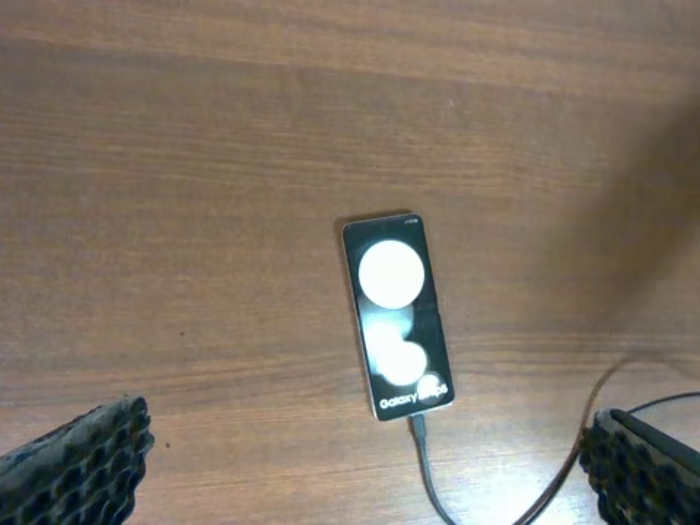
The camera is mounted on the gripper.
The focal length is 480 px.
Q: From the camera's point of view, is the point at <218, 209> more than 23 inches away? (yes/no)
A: No
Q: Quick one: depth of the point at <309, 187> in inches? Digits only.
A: 15.6
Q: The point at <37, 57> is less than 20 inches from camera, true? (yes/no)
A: Yes
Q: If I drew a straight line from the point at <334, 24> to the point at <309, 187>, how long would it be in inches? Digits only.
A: 5.8
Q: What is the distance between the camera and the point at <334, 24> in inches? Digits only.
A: 16.2
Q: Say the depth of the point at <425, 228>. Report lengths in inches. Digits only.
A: 16.3
